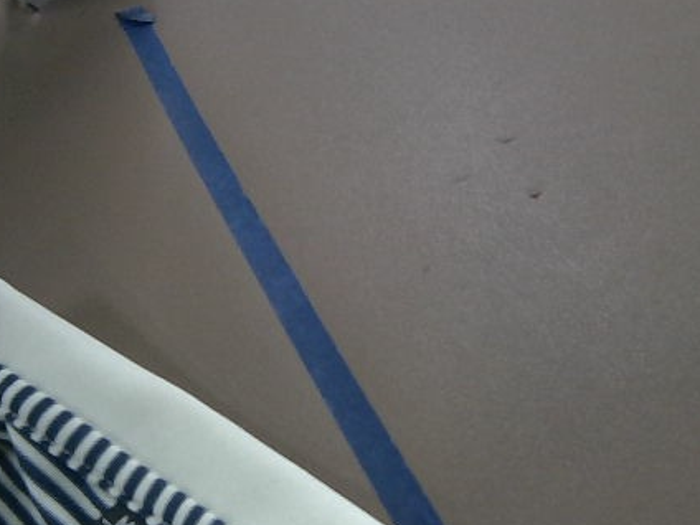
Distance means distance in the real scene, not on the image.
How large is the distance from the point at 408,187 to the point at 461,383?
0.06 metres

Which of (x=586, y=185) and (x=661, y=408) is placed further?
(x=586, y=185)

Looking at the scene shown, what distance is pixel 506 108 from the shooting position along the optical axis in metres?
0.23

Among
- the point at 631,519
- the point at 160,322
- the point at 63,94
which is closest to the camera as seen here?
the point at 631,519

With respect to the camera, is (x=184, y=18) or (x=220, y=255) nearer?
(x=220, y=255)

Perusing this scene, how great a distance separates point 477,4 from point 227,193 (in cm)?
10.5

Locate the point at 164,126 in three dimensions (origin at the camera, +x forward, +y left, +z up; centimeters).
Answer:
(26.2, 6.4, 4.7)

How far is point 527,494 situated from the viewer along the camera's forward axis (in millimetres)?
175

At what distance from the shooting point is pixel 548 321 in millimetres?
196

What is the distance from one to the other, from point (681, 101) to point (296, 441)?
14.3cm

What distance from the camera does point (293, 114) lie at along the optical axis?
9.90 inches

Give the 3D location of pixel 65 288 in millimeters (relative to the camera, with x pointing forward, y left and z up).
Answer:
(236, 89, -8)

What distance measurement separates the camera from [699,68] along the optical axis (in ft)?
0.74

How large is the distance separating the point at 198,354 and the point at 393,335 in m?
0.06

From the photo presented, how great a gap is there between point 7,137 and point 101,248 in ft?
0.24

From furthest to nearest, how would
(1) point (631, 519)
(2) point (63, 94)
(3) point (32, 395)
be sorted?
(2) point (63, 94)
(3) point (32, 395)
(1) point (631, 519)

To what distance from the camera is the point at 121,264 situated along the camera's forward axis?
23.6cm

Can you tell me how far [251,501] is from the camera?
0.18m

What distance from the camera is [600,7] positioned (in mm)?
245

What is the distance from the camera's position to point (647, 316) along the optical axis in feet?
0.62

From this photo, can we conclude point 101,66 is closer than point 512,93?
No

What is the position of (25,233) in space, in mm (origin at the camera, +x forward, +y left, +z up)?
(252, 108, 10)

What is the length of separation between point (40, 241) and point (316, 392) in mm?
113
